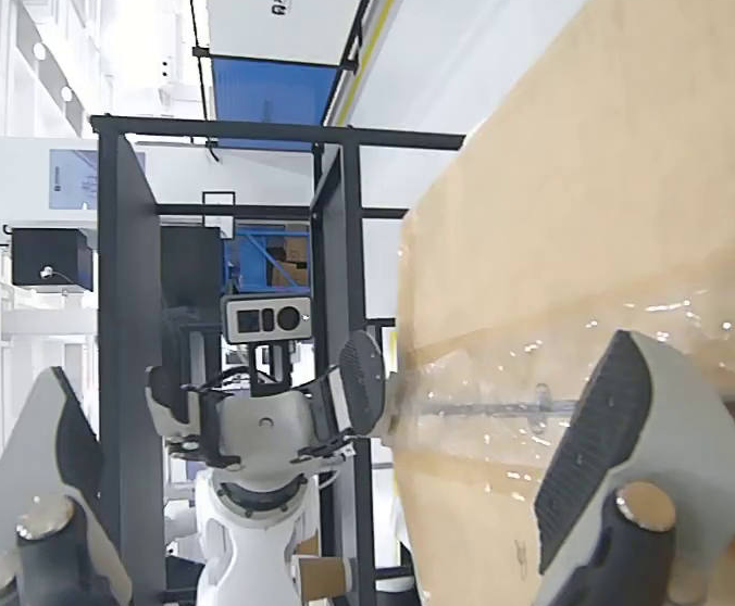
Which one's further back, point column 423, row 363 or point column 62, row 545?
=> Of the pair point column 423, row 363 and point column 62, row 545, the one farther out is point column 423, row 363.
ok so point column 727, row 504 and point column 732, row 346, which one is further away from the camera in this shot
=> Between point column 727, row 504 and point column 732, row 346, the greater distance from the camera belongs to point column 732, row 346.
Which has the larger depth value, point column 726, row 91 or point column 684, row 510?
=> Of point column 726, row 91 and point column 684, row 510, the one sitting further away is point column 726, row 91.
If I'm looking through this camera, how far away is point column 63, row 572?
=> From where the picture was taken, point column 63, row 572 is about 70 millimetres away.
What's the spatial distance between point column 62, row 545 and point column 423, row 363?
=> Taking depth into account, point column 62, row 545 and point column 423, row 363 are 224 millimetres apart.
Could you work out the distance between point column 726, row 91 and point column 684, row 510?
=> Going straight from point column 726, row 91 to point column 684, row 510 covers 87 millimetres.
